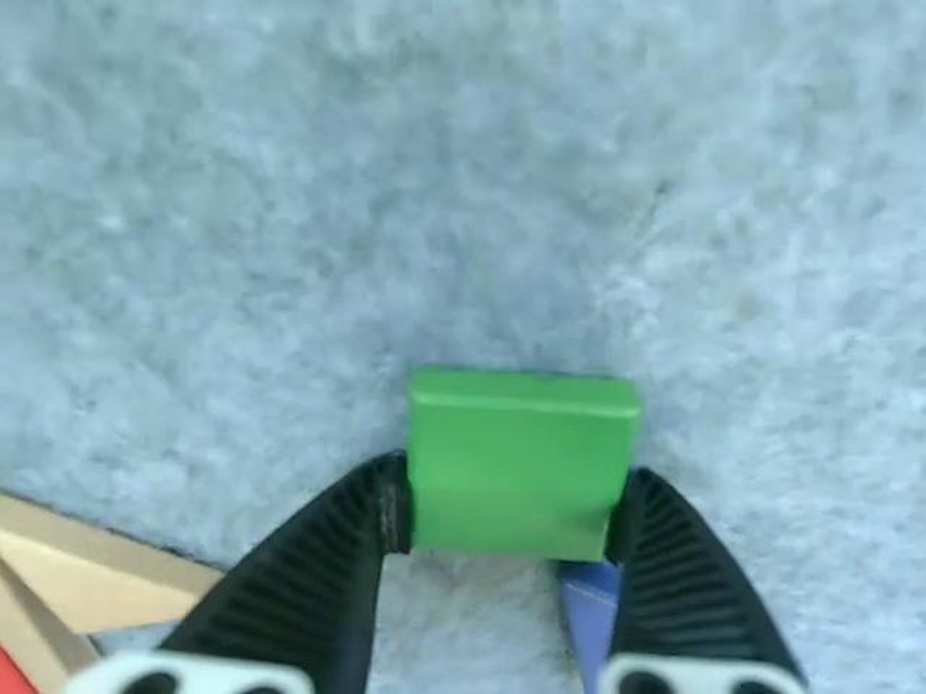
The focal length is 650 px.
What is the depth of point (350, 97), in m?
0.080
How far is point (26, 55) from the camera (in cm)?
7.8
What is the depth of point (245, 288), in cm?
9.5
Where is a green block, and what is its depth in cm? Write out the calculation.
Position in the image: (521, 460)
Endpoints: (406, 456), (627, 471)
Span in the image = sqrt((627 - 406)^2 + (471 - 456)^2) = 222 px
Actual span ≈ 3.3 cm
Depth = focal length * actual span / span in the image = 650 * 3.3 / 222 = 9.7 cm
